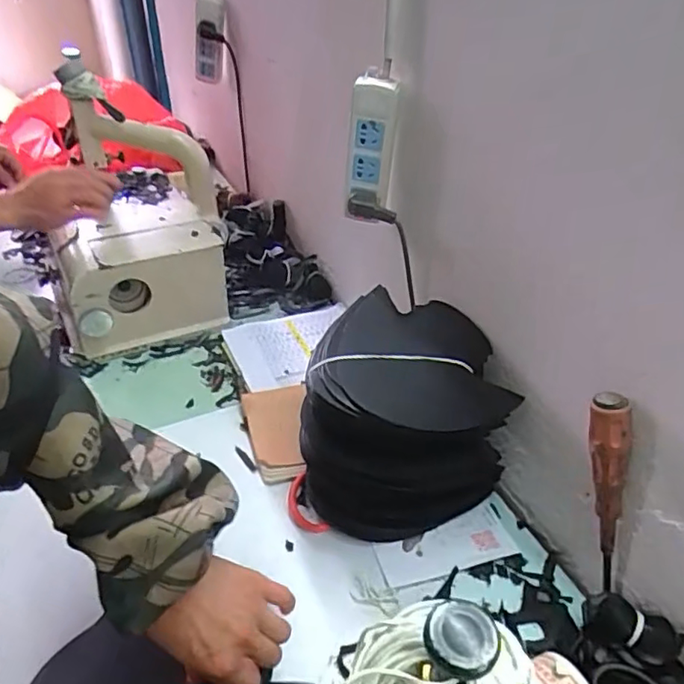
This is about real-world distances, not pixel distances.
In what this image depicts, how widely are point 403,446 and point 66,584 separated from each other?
38.4cm

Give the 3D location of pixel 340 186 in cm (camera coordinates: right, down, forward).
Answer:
(-0.3, -28.9, 107.1)

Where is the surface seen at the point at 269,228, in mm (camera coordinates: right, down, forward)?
(-137, -217, 1098)

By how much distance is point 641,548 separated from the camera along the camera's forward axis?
51.1 centimetres

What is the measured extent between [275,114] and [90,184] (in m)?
0.364

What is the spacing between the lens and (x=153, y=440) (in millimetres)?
482

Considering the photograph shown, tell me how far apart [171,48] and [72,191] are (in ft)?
2.263

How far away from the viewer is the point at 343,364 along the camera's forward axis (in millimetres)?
556

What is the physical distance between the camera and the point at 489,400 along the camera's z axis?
56.1 cm

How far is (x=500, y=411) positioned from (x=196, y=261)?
47.9 cm

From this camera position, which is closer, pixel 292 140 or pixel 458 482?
pixel 458 482

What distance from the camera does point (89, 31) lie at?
2.359 metres

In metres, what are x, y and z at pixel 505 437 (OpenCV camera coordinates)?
(0.184, 0.108, 0.648)

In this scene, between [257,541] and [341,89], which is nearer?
[257,541]

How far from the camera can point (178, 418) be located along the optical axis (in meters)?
0.759

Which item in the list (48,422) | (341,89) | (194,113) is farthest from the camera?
(194,113)

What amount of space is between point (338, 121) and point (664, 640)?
0.764m

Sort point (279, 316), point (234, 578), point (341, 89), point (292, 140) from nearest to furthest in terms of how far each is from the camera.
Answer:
point (234, 578)
point (341, 89)
point (279, 316)
point (292, 140)

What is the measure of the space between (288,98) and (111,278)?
0.410 metres

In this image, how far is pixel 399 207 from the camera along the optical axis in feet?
2.425

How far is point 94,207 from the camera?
0.783 meters

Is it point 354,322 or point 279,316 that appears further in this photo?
point 279,316

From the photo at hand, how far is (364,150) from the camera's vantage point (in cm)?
66.2
